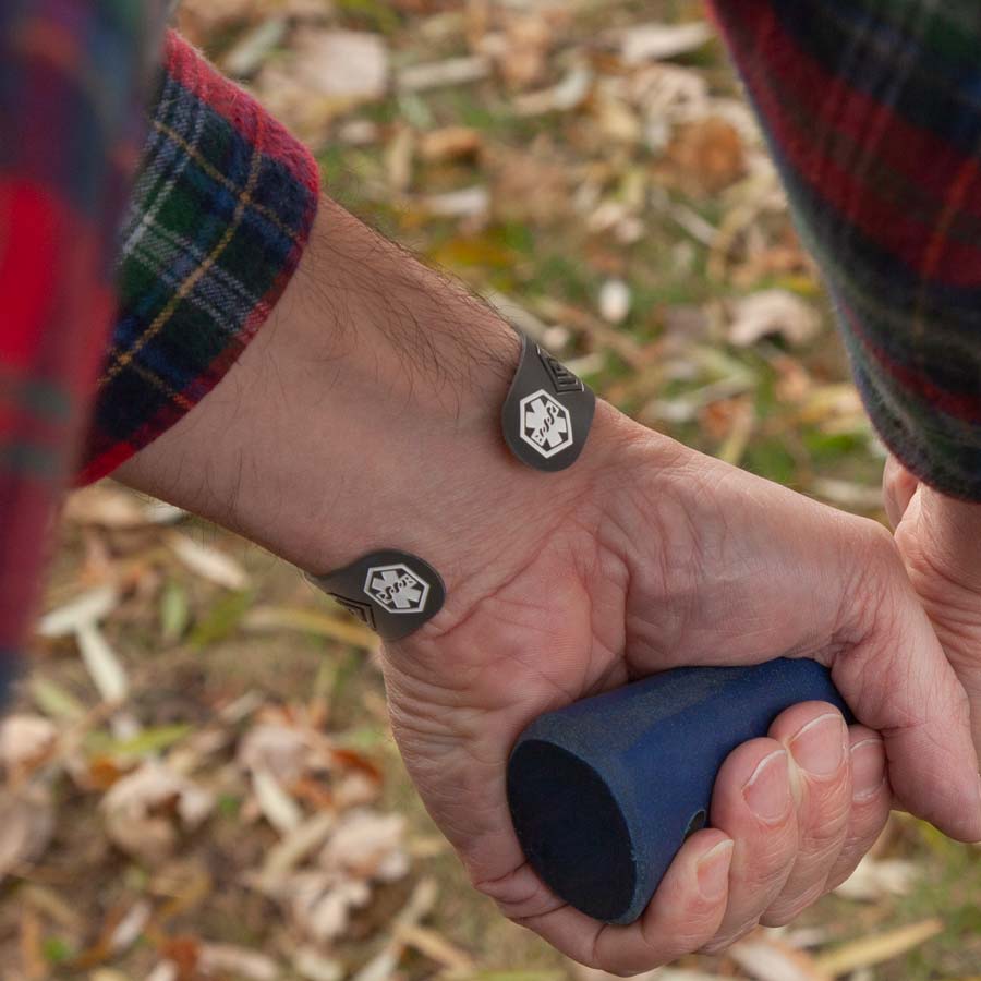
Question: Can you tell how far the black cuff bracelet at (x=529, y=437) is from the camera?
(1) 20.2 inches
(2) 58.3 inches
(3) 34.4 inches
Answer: 1

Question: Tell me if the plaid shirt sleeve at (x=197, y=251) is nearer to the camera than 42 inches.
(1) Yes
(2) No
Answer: 1

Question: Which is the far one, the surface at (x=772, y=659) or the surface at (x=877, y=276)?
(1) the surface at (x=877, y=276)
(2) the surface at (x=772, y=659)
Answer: 2

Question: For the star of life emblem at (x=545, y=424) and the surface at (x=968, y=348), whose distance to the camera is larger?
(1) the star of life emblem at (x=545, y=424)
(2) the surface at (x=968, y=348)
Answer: 1

